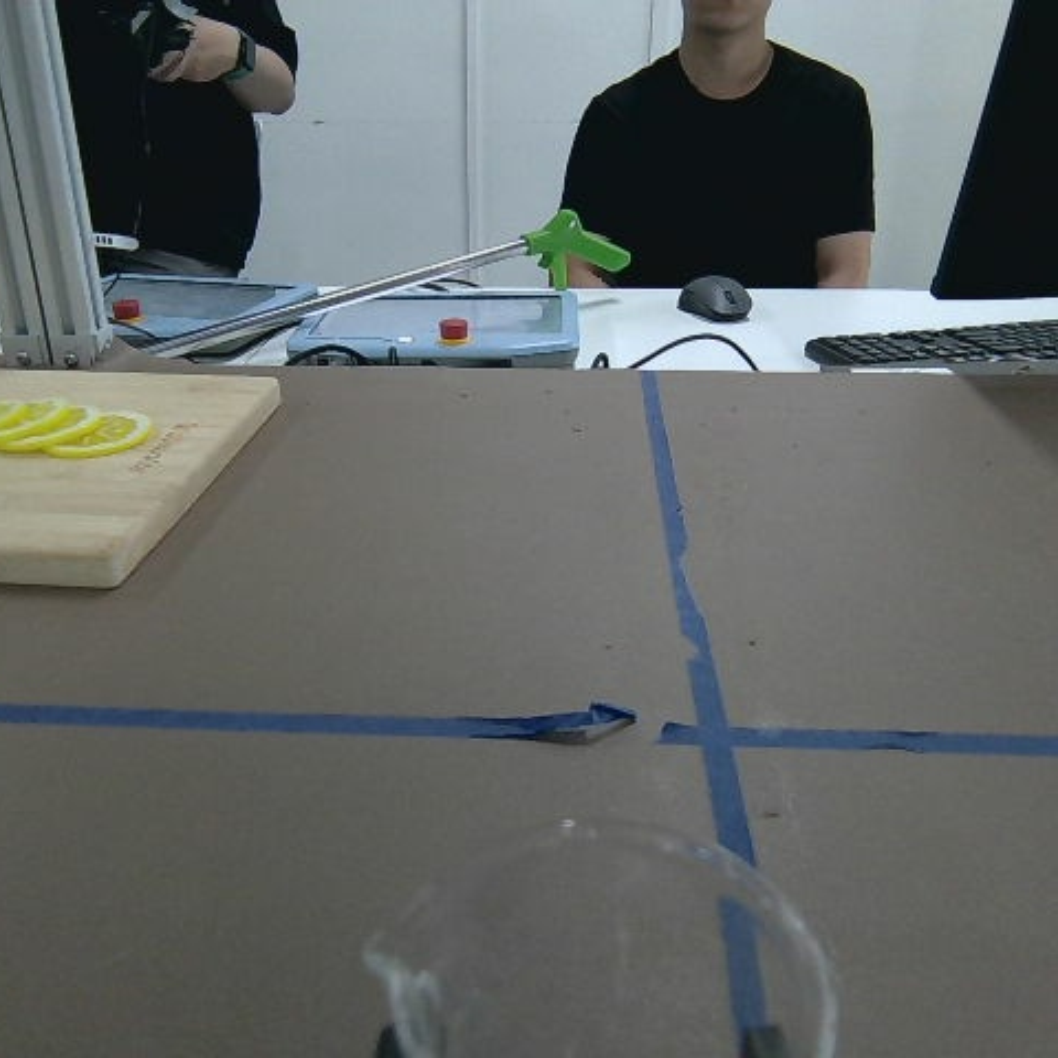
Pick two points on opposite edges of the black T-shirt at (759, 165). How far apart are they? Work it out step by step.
Real span ≈ 46.0 cm
Edge pixels: (569, 165), (871, 165)
Apparent span = 871 − 569 = 302 px
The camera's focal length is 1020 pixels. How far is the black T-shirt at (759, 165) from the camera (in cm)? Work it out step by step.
Distance = focal length × real span / apparent span = 1020 × 46.0 / 302 = 155.4 cm
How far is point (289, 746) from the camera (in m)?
0.336
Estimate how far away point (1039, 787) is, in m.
0.317
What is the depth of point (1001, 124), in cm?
66.6
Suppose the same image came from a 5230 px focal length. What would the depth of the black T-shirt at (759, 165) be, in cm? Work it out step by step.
Distance = focal length × real span / apparent span = 5230 × 46.0 / 302 = 796.6 cm
